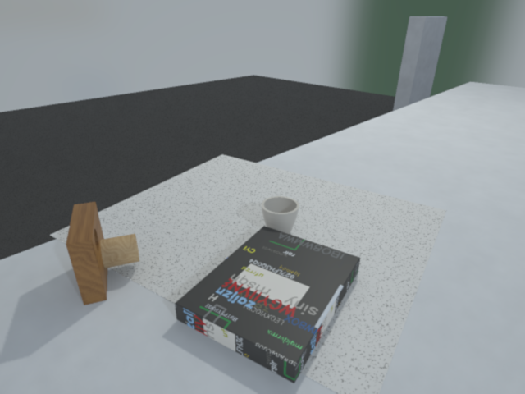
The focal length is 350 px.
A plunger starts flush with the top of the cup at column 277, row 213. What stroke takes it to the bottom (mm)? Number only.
37

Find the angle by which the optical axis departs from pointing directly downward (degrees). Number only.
63

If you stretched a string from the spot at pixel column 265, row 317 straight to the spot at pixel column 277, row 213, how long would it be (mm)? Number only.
156

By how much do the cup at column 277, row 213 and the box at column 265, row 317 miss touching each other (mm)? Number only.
8

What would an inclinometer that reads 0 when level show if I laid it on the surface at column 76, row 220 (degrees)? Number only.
0

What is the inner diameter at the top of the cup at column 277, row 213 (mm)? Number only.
43

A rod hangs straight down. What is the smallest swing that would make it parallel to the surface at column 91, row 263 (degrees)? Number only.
0

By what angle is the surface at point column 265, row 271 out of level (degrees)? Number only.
0

